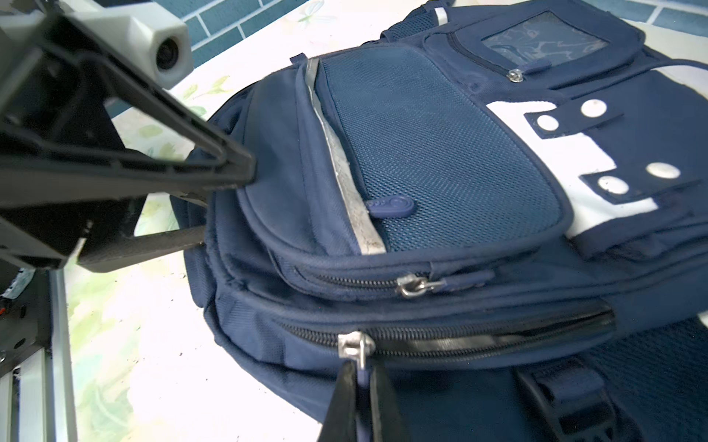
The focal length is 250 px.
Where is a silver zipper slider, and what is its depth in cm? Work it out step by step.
Position in the image: (355, 344)
Opposite edges: (337, 338), (370, 355)
Apparent size = √((370 - 337)² + (355 - 338)²) = 37 px
Physical size ≈ 1.3 cm
Depth = focal length × physical size / apparent size = 250 × 1.3 / 37 = 8.8 cm
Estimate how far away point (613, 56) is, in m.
0.198
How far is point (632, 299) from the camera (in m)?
0.115
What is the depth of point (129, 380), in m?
0.213
